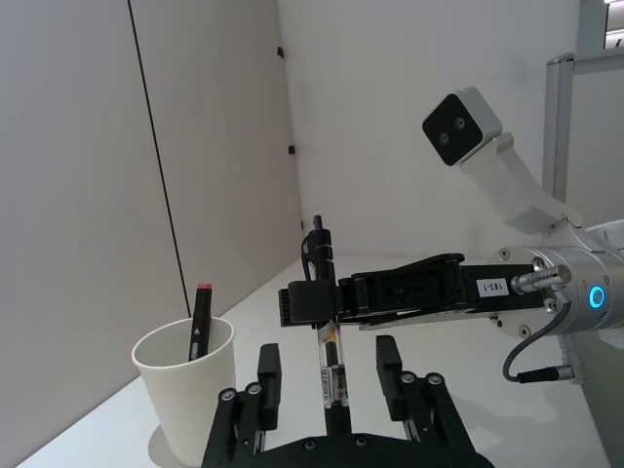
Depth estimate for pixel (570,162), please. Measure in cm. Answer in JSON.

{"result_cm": 65.5}

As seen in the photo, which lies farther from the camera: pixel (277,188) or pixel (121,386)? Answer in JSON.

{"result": "pixel (277,188)"}

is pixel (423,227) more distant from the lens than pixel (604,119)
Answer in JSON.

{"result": true}

